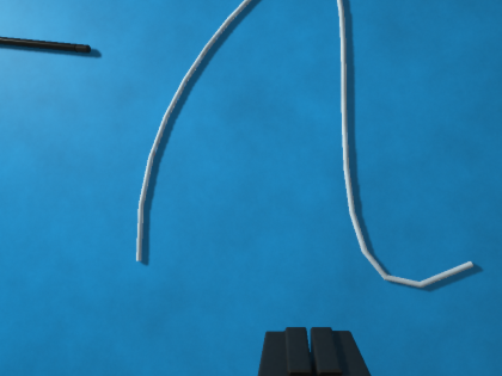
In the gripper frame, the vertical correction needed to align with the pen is 0.111m up.
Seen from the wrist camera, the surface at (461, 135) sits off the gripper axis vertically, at 0.036m up.
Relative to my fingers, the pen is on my left.
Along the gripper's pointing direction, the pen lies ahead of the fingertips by 0.308m.
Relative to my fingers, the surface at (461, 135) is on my right.
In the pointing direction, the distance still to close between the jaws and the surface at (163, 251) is 0.234m.
